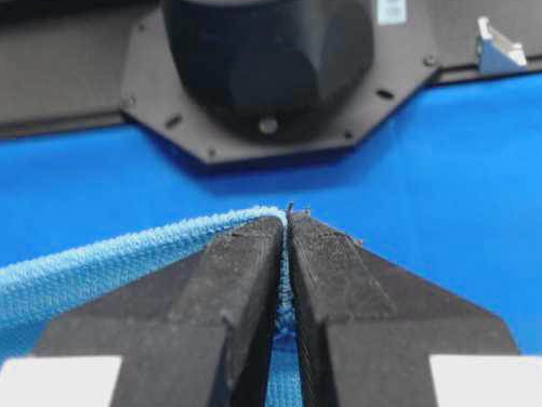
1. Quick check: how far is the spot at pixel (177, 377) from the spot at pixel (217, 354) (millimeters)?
8
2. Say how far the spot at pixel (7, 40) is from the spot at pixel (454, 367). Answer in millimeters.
447
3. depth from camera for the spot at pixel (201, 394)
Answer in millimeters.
76
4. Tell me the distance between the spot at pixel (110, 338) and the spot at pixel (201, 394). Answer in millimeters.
18
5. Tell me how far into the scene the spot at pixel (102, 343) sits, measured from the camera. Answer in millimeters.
86
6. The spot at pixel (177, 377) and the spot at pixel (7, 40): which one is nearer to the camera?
spot at pixel (177, 377)
